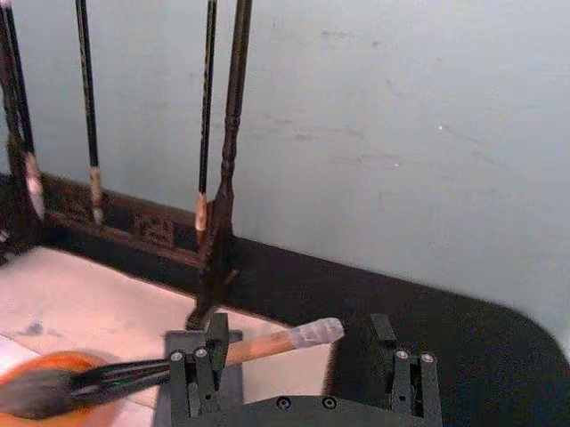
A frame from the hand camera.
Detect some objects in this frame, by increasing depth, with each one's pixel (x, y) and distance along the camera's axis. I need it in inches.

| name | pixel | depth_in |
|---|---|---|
| calligraphy brush | [42, 394] | 8.6 |
| calligraphy brush | [201, 202] | 12.6 |
| calligraphy brush | [96, 191] | 13.9 |
| calligraphy brush | [35, 188] | 14.8 |
| dark wooden brush stand | [39, 205] | 15.2 |

